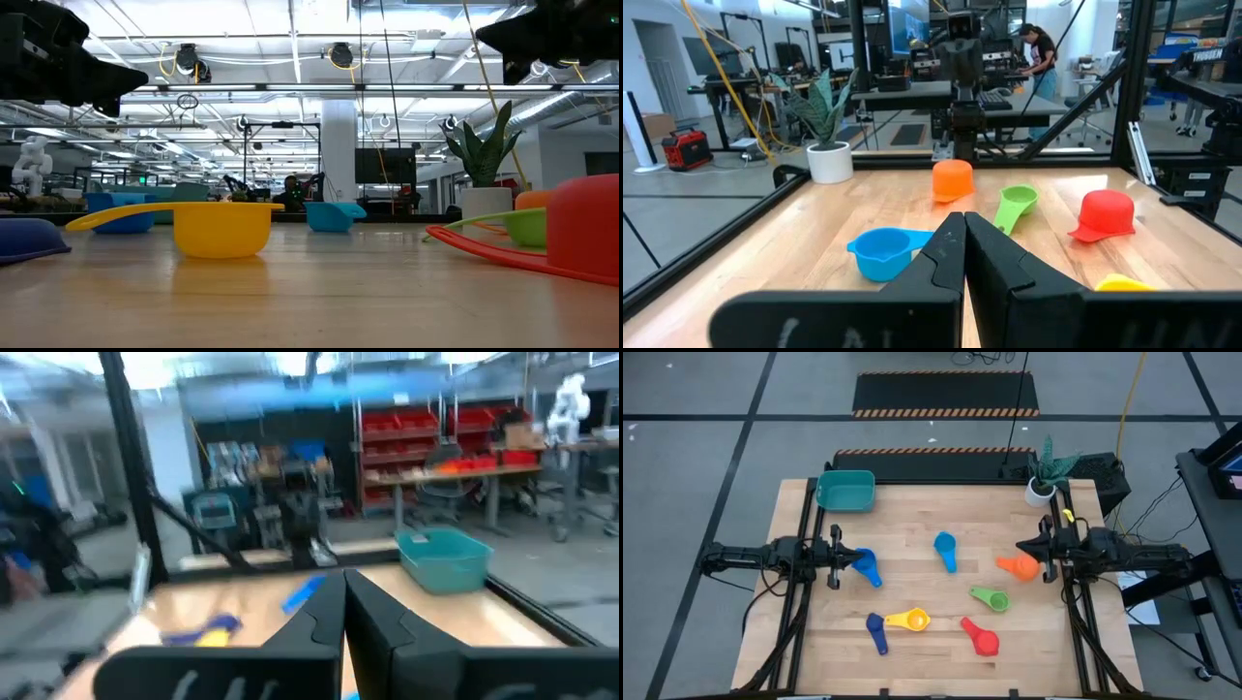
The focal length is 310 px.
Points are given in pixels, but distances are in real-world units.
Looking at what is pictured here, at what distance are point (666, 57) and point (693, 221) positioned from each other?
13.289 feet

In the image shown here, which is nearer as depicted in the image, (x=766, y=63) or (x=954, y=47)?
(x=954, y=47)

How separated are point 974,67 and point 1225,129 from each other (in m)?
0.616

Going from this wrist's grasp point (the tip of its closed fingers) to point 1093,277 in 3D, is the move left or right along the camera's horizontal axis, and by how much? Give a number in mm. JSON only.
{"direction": "right", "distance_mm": 177}

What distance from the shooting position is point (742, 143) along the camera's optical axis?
445.4 centimetres

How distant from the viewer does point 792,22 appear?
5024 mm

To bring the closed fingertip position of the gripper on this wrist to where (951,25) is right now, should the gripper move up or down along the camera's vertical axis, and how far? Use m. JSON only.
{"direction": "up", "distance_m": 0.287}

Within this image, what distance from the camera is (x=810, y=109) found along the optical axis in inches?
25.82

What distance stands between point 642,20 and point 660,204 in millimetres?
3688

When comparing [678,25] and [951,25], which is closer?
[951,25]

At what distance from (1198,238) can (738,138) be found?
5327 millimetres

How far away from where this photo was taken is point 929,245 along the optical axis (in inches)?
3.09

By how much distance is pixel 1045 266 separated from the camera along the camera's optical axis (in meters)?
0.068

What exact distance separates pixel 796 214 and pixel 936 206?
0.830 ft

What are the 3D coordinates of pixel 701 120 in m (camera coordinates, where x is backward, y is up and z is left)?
(-5.155, 0.944, 3.874)

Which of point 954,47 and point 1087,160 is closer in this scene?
point 954,47

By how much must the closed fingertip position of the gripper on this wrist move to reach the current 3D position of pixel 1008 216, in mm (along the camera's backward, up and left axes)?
(-376, -41, -104)

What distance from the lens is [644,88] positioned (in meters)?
4.691

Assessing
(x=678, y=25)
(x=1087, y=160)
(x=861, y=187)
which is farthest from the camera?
(x=678, y=25)

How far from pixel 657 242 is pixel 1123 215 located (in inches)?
111.68

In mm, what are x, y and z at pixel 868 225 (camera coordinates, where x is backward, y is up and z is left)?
(-512, -79, 107)

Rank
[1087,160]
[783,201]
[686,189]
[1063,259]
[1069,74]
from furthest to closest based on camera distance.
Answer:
[1069,74]
[686,189]
[1087,160]
[783,201]
[1063,259]

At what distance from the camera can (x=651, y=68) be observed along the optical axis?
476.7 cm

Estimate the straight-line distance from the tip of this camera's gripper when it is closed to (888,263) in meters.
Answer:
0.262

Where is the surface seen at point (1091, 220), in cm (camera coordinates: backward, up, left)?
(-46.6, -6.4, -23.4)

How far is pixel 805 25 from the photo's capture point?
5087 mm

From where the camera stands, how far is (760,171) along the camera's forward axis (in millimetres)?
3725
